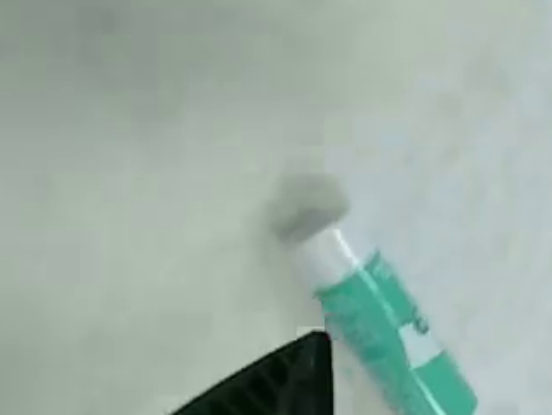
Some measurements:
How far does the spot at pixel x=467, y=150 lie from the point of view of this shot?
~22.1cm

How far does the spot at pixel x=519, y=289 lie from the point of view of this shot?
~22.9cm

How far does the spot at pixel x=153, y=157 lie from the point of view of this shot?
~21.1cm

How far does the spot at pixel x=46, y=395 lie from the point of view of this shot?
~21.3cm

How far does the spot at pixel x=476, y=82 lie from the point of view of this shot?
~22.0cm

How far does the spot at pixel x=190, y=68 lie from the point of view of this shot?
~21.0cm

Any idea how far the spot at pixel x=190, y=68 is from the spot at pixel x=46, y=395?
~9.3cm

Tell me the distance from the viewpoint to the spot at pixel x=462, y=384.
~22.0cm

